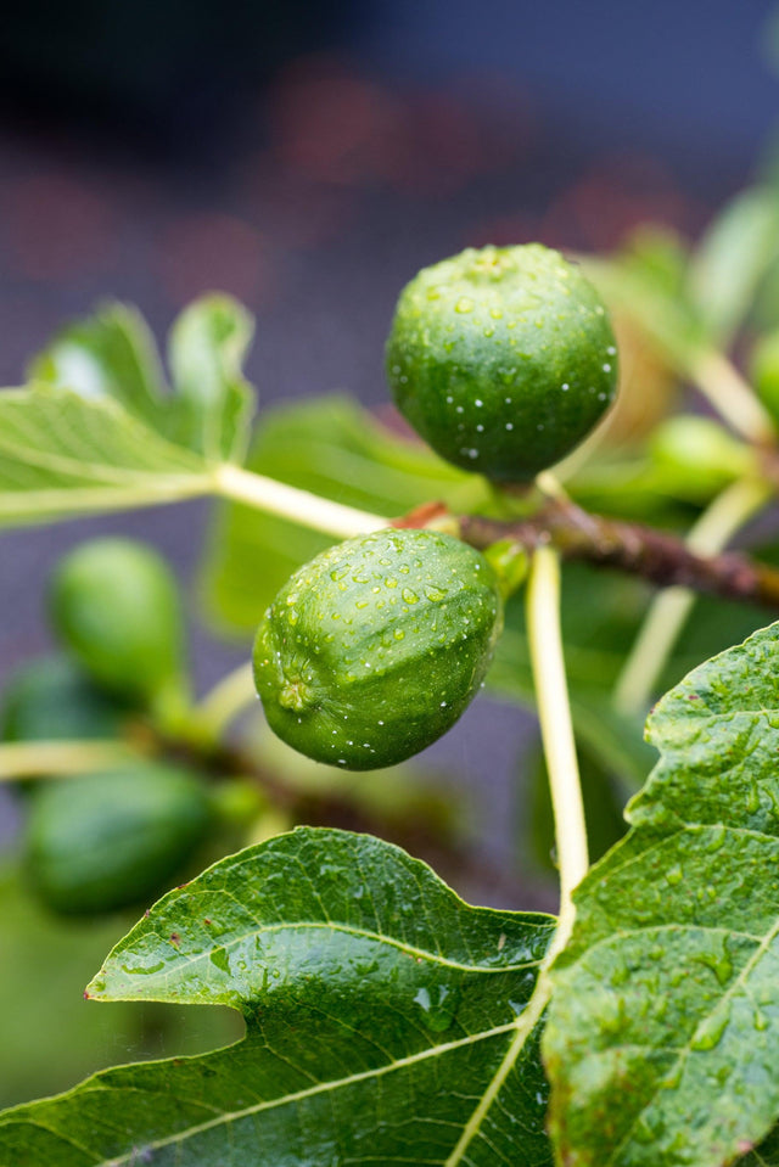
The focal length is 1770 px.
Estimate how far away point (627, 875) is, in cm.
21.3
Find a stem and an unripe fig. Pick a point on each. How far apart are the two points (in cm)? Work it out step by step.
Stem: at (556, 727), depth ≈ 24.1 cm
Unripe fig: at (376, 646), depth ≈ 22.6 cm
Difference in the image plane ≈ 2.7 cm
Depth difference = 24.1 − 22.6 = 1.5 cm
Distance = √(difference in the image plane² + depth difference²) = √(2.7² + 1.5²) = 3.1 cm
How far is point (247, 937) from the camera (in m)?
0.228
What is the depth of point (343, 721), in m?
0.225
